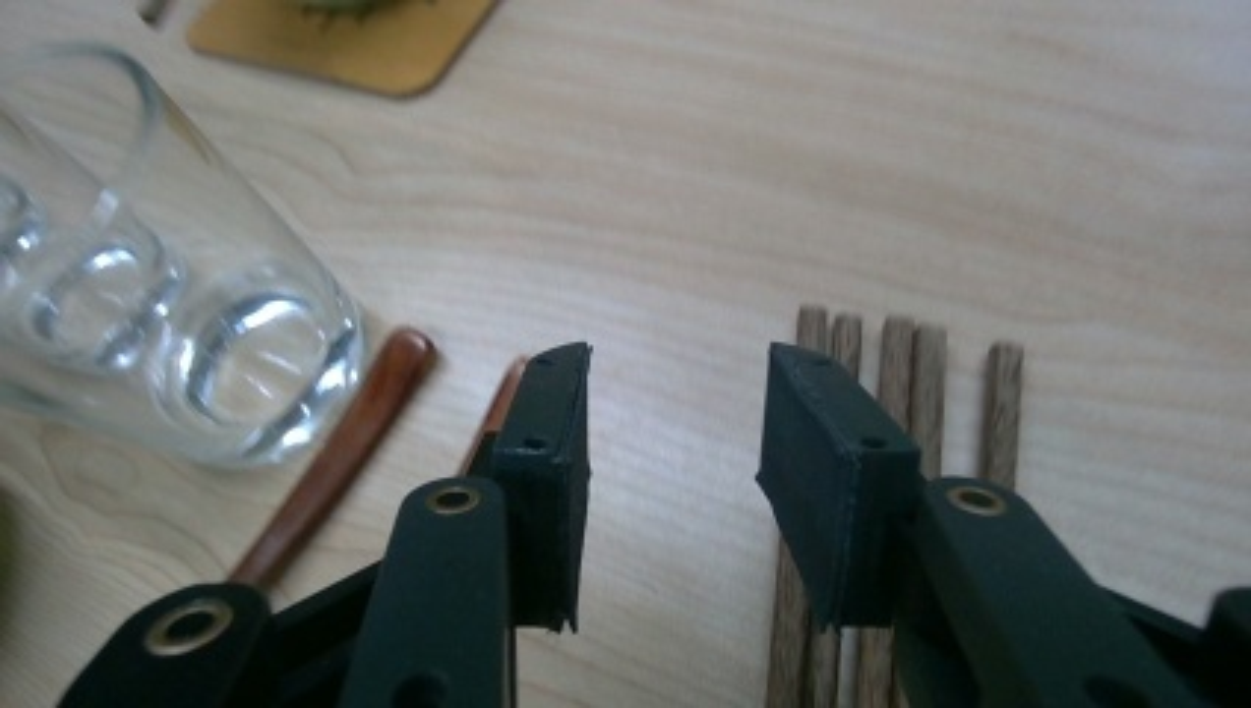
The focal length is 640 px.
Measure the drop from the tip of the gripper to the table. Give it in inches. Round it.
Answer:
2
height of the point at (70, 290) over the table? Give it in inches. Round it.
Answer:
1
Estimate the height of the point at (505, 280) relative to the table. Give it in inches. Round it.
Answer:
0
